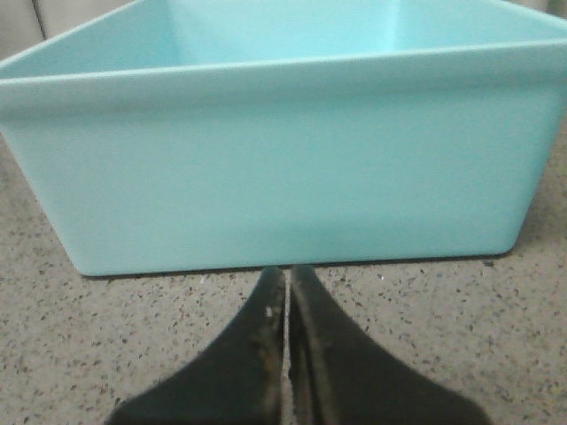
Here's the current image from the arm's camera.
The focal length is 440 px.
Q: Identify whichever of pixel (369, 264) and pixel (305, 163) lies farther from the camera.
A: pixel (369, 264)
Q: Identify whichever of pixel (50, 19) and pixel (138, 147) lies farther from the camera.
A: pixel (50, 19)
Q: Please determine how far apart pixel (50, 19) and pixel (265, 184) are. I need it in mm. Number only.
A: 557
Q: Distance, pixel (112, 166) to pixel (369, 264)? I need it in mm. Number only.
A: 128
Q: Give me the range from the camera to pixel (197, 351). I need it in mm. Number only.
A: 181
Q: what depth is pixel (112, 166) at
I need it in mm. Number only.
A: 184
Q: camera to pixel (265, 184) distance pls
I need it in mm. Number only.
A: 188
